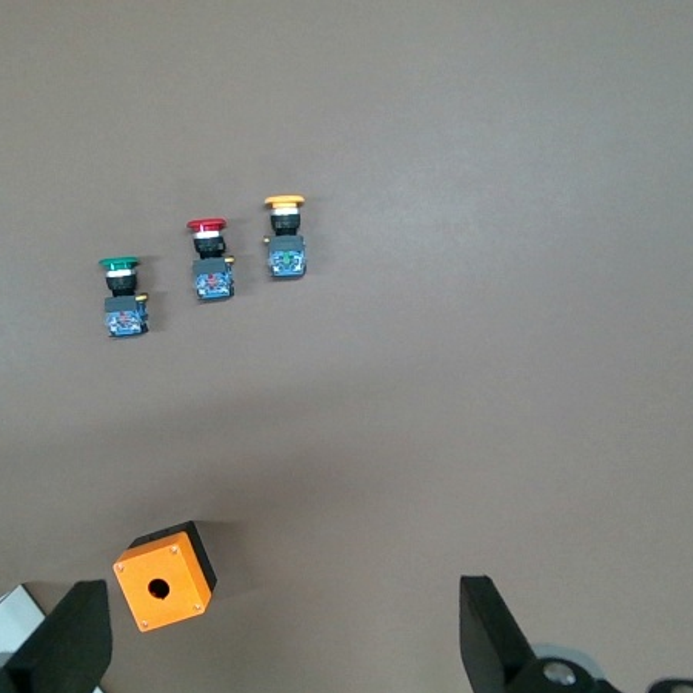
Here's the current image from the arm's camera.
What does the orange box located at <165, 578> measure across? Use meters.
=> 0.084
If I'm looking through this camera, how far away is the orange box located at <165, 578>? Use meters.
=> 0.598
